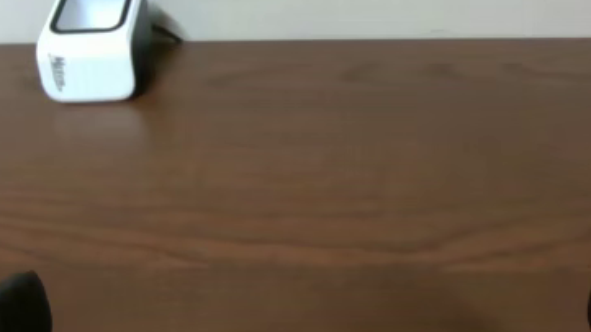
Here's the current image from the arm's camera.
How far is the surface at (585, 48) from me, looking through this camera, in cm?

The camera is 56.8 centimeters from the surface at (585, 48).

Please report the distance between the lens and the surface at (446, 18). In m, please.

The surface at (446, 18) sits about 0.594 meters away.

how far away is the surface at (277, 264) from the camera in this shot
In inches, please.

The depth is 13.1 inches.

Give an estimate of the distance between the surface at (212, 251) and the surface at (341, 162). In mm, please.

It comes to 126 millimeters.

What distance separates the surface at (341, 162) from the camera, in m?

Around 0.415 meters.

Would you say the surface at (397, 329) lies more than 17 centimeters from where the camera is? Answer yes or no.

Yes

